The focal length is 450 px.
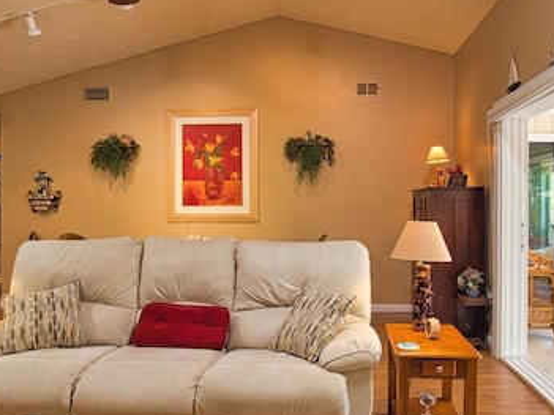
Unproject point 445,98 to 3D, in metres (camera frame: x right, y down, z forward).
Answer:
(2.10, -1.35, 5.46)

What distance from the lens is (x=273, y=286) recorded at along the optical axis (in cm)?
290

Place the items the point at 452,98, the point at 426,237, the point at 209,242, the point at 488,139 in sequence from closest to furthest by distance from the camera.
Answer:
the point at 426,237, the point at 209,242, the point at 488,139, the point at 452,98

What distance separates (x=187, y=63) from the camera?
5860 mm

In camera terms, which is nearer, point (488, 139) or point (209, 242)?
point (209, 242)

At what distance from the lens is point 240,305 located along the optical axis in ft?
9.55

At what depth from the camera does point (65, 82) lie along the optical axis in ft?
19.8

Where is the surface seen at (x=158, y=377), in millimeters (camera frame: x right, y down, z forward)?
(-585, 851, 2315)

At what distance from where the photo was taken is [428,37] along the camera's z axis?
16.7 feet

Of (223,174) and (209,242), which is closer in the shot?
(209,242)

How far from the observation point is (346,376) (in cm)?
231

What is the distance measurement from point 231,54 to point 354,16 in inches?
63.7

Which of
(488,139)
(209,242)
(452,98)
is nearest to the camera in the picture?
(209,242)

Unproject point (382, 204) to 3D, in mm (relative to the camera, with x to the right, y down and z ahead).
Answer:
(1342, -42, 5622)

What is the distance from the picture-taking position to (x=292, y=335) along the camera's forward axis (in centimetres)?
261

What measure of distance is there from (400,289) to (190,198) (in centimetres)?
289

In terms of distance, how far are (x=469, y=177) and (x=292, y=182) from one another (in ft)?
6.90

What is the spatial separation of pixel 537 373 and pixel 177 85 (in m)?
5.00

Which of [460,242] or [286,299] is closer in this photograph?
[286,299]

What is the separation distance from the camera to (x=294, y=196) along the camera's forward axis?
5.72 meters

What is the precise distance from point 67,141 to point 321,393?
204 inches

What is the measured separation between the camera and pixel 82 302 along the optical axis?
3027 millimetres

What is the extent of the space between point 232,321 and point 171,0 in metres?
3.59
